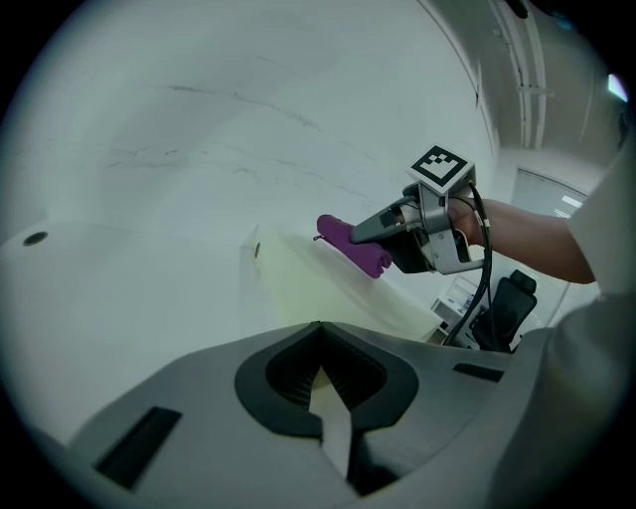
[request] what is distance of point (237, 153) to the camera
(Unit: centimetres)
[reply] Approximately 24.6 centimetres.
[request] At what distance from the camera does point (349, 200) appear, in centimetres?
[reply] Approximately 40.5 centimetres.
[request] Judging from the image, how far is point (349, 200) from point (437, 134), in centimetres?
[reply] Approximately 55.3 centimetres.
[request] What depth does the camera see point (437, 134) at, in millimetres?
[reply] Approximately 436 millimetres.
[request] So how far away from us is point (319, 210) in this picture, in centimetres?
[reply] Approximately 38.0 centimetres.
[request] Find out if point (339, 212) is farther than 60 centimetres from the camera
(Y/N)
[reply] N.
